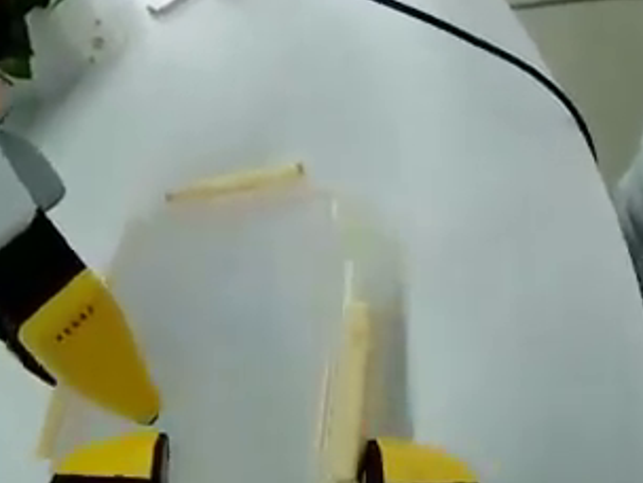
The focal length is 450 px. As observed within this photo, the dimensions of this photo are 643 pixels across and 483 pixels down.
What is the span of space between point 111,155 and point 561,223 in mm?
363

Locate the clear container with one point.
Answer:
[244,405]

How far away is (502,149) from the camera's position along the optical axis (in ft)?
0.760

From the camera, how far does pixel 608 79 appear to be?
1182mm

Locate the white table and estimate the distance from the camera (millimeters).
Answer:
[447, 153], 243 millimeters

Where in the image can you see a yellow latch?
(345,388)

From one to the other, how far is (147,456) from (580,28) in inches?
71.89

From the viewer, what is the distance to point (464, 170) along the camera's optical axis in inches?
9.14

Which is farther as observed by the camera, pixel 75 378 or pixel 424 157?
pixel 424 157

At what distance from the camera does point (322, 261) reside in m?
0.231

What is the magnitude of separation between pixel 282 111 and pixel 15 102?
58.8 centimetres

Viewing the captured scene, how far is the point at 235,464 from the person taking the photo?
183mm

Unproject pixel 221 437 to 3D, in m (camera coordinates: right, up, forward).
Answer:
(-0.045, -0.092, 0.193)

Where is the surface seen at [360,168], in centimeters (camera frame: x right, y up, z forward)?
(2.3, 4.2, 25.9)

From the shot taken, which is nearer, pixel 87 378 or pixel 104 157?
pixel 87 378

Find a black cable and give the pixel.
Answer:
[426,18]

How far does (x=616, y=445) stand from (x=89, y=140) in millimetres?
486

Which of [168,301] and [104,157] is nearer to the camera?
[168,301]

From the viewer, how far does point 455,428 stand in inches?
6.45

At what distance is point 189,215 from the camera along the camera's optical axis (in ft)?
0.943

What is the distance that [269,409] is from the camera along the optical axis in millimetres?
194
